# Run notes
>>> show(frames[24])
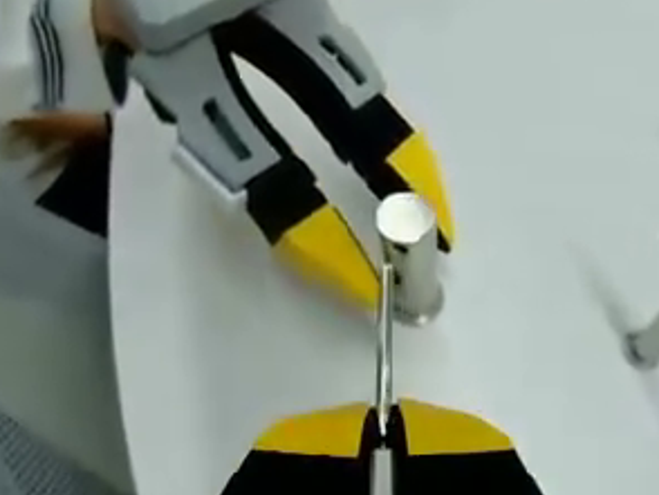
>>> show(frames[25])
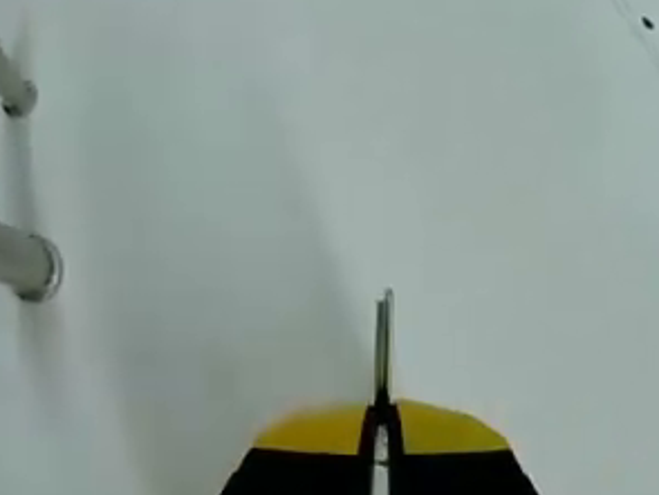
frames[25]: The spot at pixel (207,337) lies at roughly 17 cm from the camera.
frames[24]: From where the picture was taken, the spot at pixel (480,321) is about 19 cm away.
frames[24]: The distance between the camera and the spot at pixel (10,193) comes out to 21 cm.
